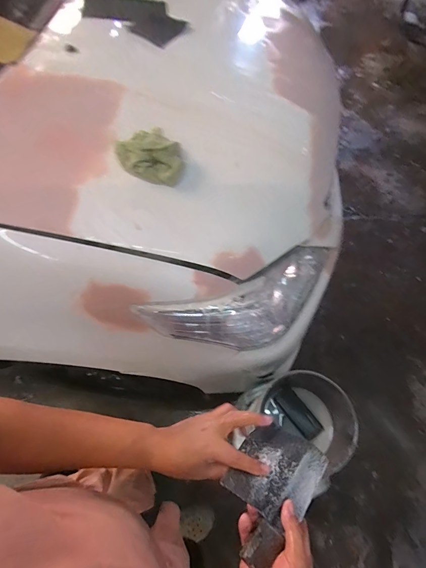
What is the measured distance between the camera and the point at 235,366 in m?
0.840

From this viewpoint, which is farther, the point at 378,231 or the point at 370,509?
the point at 378,231

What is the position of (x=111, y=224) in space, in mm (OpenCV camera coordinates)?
(-183, -107, 561)

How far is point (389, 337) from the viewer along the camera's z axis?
62.29 inches

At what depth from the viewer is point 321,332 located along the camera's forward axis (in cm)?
162.2

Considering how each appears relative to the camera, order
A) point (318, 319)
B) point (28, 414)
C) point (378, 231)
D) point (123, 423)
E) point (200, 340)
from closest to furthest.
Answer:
point (28, 414) < point (123, 423) < point (200, 340) < point (318, 319) < point (378, 231)

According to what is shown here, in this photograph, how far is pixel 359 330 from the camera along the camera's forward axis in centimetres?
161.3

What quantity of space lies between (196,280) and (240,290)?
9.7 cm

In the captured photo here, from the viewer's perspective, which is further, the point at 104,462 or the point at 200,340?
the point at 200,340

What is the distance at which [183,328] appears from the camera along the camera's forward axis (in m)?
0.657

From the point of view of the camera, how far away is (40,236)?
1.769 feet

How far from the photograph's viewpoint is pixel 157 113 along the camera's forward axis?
2.609 feet

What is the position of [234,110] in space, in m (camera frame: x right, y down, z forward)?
(0.054, -0.428, 0.766)

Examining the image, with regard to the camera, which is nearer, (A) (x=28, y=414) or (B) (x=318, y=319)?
(A) (x=28, y=414)

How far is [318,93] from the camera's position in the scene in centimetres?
104.2

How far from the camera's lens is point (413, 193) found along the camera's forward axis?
2.022m

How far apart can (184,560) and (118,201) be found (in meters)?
0.624

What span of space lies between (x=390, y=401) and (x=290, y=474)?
4.325 ft

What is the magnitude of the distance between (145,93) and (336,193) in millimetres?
676

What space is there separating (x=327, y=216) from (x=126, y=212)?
0.524 meters

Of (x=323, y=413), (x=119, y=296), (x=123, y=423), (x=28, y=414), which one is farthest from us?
(x=323, y=413)

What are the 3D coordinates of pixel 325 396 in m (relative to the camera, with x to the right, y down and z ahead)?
(0.314, 0.315, 0.867)

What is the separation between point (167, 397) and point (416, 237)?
168.5cm
